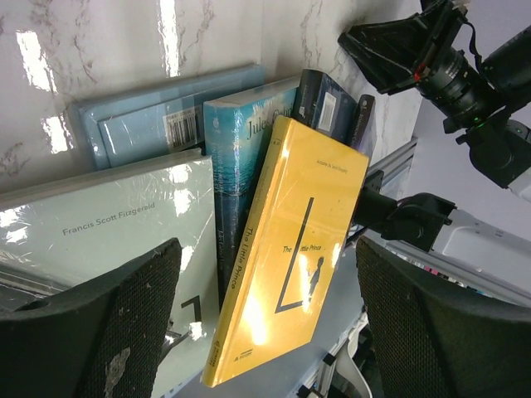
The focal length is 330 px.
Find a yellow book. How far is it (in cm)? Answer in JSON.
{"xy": [312, 176], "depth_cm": 26.8}
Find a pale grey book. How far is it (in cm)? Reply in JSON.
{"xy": [70, 230], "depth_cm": 17.4}
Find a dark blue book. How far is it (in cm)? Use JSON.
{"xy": [323, 107], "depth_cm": 28.6}
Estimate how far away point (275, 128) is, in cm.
23.3
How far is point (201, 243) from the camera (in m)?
0.24
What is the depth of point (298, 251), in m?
0.29
